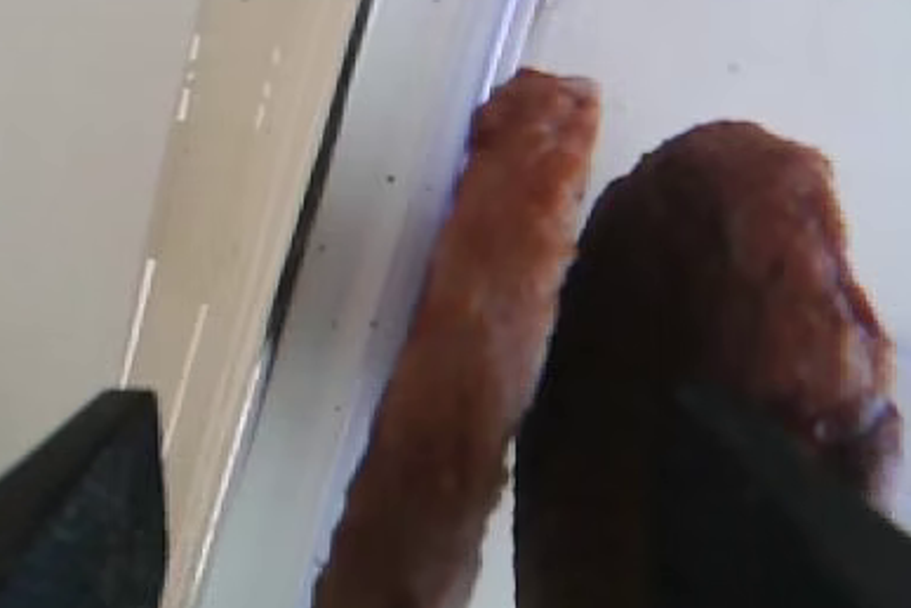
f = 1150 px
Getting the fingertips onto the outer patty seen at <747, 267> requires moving four centimetres right, two centimetres up and one centimetre forward.
